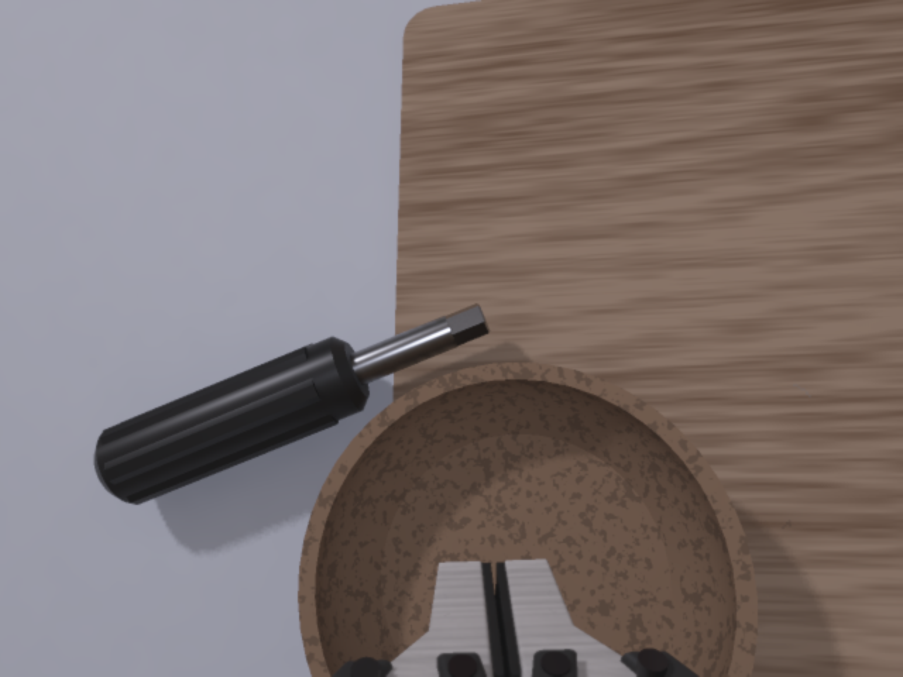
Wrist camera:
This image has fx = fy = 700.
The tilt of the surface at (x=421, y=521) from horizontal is 0 deg.
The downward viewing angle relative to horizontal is 72 deg.
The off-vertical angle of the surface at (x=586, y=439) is 39 deg.
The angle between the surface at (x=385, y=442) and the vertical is 15 deg.
